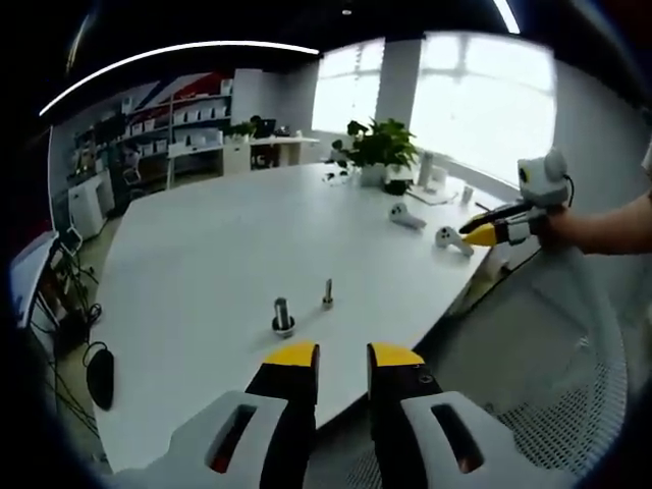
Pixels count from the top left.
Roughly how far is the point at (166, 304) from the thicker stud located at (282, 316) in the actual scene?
about 25 centimetres
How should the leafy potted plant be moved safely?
Hold it by its pot and keep it upright so the leaves and stems aren't damaged.
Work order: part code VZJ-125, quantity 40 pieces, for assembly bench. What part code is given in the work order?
VZJ-125
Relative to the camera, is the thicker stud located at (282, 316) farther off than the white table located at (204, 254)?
nope
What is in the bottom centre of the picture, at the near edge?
A pair of gripper jaws
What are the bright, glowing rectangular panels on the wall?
They are windows with daylight coming through them.
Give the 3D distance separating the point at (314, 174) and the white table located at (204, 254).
about 84 centimetres
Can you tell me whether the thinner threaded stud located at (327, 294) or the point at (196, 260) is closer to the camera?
the thinner threaded stud located at (327, 294)
